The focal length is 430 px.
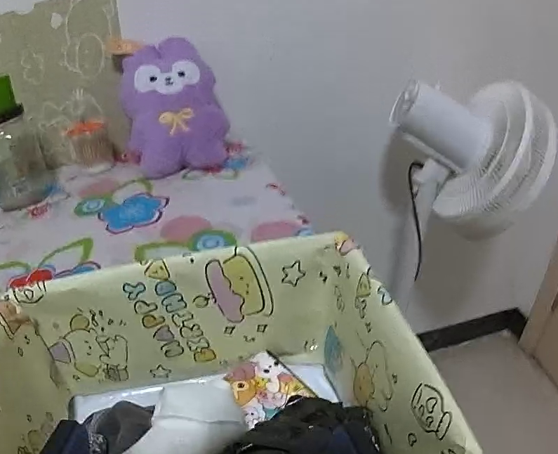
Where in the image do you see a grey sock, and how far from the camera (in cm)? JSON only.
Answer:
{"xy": [121, 426], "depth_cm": 17.5}

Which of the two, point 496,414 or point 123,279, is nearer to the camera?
point 123,279

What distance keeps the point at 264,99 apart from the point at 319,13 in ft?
0.593

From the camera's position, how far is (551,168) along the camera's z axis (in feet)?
1.816

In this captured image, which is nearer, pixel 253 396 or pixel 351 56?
pixel 253 396

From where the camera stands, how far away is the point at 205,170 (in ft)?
1.900

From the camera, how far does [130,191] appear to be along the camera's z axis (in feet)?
1.759

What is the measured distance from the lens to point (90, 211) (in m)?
0.496

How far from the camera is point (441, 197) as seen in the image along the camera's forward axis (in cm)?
70.9

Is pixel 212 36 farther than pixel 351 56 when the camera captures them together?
No

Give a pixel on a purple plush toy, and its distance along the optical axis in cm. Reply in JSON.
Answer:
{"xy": [173, 116], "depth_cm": 55.2}

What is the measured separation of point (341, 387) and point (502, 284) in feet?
3.661

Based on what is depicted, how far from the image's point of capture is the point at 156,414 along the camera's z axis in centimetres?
15.8

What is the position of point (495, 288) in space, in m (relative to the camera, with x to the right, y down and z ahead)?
(0.643, 0.147, 1.154)

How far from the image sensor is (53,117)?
61.8 cm

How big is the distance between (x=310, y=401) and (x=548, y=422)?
1205 millimetres

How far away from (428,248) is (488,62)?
1.514ft

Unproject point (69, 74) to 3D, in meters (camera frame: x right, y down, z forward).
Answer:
(-0.312, -0.256, 0.596)

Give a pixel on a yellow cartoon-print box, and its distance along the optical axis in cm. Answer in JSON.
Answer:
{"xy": [183, 299], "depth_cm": 22.5}

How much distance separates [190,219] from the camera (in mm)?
461
